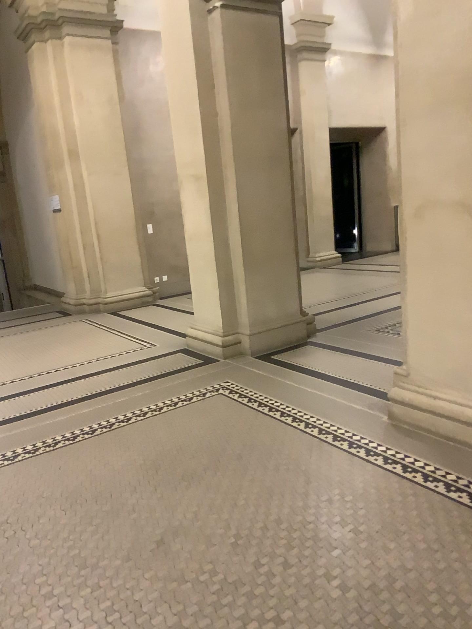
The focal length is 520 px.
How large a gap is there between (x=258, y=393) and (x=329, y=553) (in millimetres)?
1863

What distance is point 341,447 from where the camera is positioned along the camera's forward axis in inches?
116

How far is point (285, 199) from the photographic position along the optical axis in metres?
4.94

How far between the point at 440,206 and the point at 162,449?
2.10 meters

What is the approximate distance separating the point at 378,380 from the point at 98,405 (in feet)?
6.96

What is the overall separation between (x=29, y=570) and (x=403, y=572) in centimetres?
150

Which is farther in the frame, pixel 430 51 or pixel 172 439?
pixel 172 439

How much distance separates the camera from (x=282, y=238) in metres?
4.97

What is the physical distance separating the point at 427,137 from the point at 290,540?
210cm

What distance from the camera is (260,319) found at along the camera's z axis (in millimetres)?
4973

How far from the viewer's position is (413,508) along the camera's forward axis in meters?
2.32

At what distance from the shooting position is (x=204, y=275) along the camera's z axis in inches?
197

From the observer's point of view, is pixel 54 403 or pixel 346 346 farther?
pixel 346 346

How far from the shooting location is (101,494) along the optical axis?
8.84ft

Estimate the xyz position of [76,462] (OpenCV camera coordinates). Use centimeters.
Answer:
(-94, 91, 307)

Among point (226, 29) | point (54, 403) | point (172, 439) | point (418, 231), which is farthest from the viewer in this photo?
point (226, 29)

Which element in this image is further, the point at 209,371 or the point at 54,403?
the point at 209,371

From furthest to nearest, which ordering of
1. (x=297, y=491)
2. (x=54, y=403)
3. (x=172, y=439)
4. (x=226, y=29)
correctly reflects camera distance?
(x=226, y=29) > (x=54, y=403) > (x=172, y=439) > (x=297, y=491)

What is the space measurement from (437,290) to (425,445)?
0.86 m

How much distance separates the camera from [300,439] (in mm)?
3086

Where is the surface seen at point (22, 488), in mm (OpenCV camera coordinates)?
(-1160, 989, 2836)

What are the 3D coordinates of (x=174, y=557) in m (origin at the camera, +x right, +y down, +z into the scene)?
(-0.25, 1.03, 2.14)

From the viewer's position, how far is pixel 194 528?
91.5 inches
